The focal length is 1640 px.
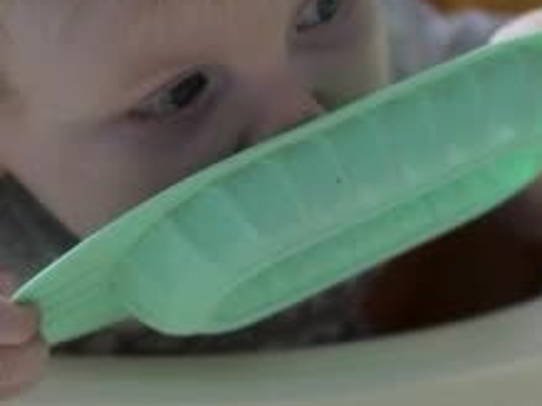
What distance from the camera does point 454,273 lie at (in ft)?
2.28

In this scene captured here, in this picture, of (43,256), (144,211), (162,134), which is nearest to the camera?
(144,211)

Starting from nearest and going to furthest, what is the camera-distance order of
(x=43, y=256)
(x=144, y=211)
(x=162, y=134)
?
1. (x=144, y=211)
2. (x=162, y=134)
3. (x=43, y=256)

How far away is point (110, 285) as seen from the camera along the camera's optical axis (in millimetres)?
465

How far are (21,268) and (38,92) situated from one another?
0.12 metres

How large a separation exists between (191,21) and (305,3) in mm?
43

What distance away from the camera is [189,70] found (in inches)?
19.8

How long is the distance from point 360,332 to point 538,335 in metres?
0.12

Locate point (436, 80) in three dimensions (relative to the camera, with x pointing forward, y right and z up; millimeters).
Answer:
(454, 46, 34)

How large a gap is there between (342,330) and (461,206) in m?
0.16

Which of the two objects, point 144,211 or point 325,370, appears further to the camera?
point 325,370

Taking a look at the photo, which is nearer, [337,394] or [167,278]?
[167,278]

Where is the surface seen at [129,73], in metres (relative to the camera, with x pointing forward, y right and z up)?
(0.50, -0.04, 0.04)

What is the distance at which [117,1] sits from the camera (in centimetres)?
48

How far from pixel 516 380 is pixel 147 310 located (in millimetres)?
153

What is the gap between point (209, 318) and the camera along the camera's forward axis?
0.48m

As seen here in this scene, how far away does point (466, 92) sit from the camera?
1.53 ft

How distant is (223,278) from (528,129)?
0.36ft

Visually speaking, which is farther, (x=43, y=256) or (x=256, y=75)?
(x=43, y=256)

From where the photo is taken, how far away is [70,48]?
494 mm

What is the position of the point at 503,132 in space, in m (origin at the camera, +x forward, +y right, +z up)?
(0.49, 0.07, 0.02)

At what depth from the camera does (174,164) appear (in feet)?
1.73

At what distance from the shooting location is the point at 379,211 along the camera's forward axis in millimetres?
469
